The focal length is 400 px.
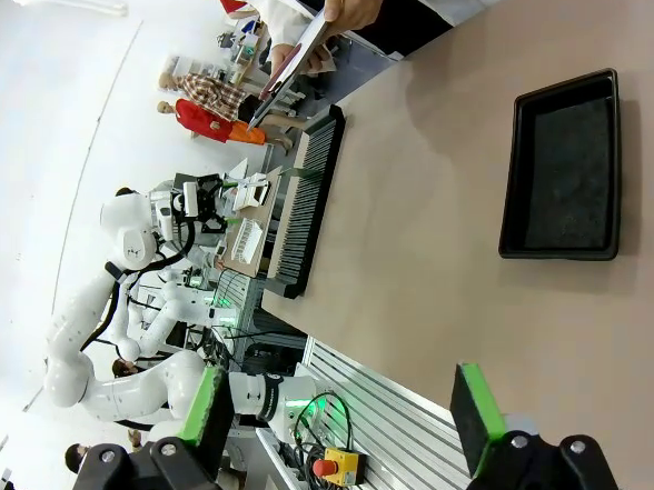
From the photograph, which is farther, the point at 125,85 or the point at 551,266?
the point at 125,85

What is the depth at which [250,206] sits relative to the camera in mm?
2379

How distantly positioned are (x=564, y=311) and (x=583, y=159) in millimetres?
151

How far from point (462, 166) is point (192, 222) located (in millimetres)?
622

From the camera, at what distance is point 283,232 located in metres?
1.176

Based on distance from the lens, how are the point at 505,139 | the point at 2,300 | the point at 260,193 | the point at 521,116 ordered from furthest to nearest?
the point at 2,300
the point at 260,193
the point at 505,139
the point at 521,116

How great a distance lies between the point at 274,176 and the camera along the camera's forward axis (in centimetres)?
216.9

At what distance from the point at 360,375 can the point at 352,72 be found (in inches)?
131.55

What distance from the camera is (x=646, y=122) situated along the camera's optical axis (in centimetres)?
27.3

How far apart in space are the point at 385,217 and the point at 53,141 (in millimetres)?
5339

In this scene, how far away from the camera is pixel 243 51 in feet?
13.631

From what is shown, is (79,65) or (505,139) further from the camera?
(79,65)

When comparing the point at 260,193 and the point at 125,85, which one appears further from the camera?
the point at 125,85

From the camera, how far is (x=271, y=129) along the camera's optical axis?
15.879 ft

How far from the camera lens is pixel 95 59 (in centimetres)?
438.6

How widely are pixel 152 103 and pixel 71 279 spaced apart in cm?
261.1

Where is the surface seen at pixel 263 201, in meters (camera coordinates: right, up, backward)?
(-0.352, 0.240, -2.174)

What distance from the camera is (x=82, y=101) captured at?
173.35 inches

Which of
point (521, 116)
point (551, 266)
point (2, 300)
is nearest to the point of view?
point (551, 266)

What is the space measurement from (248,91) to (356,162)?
13.598ft

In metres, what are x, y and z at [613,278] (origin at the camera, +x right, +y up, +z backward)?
(0.251, -0.027, -0.287)

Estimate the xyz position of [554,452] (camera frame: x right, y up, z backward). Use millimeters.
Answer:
(78, -71, -108)

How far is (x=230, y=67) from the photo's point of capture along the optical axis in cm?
508.3
